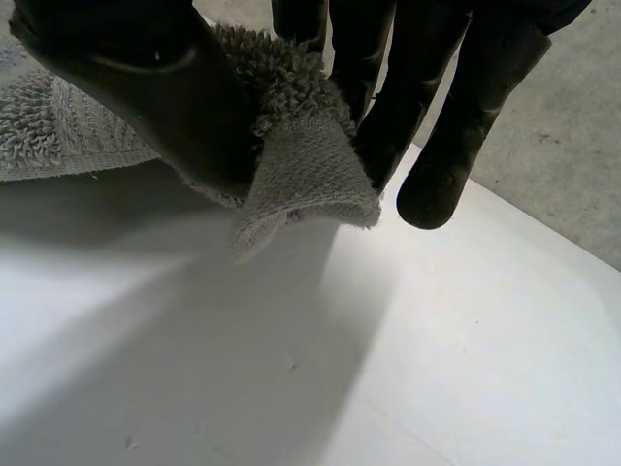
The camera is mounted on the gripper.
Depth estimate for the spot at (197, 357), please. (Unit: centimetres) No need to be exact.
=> Approx. 13 cm
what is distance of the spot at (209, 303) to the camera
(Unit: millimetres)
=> Approx. 155 mm
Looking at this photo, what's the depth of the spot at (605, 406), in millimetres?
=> Approx. 235 mm
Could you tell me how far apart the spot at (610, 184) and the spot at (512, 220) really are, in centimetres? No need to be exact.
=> Approx. 17 cm
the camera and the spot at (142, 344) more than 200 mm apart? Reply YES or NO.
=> NO
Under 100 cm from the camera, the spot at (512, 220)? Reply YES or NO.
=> YES
